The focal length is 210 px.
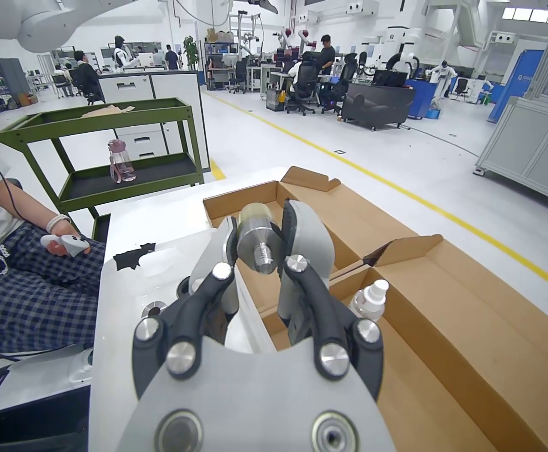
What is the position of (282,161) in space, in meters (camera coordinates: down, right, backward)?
(-0.647, 0.186, -2.312)

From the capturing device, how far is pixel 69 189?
0.969m

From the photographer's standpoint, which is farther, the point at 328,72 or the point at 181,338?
the point at 328,72

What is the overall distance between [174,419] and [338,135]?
3598 mm

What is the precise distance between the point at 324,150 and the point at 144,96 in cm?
200.2

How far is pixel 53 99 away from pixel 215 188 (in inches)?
263.66

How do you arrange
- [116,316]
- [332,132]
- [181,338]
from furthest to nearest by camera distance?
[332,132], [116,316], [181,338]

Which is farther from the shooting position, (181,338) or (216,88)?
(216,88)

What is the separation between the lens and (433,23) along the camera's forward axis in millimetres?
4158

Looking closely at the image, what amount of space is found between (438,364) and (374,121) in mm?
3957

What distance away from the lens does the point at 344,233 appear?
42.0 centimetres

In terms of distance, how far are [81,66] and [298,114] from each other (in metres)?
4.320

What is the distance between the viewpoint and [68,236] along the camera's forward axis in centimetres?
54.4

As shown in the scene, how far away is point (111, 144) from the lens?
1039mm

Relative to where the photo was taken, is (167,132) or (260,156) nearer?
(167,132)

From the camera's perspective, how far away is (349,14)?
517.5 centimetres

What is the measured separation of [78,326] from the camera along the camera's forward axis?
0.464m

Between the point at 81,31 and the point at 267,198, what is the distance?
7469mm

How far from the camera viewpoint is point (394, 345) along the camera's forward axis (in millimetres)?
308

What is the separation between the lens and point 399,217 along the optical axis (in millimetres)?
1507

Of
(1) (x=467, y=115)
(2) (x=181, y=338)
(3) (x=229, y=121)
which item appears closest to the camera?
(2) (x=181, y=338)

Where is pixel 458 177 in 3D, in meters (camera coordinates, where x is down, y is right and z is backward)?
(-0.460, 2.163, -2.137)

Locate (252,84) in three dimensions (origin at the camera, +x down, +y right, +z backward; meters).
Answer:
(-3.891, -0.382, -5.852)
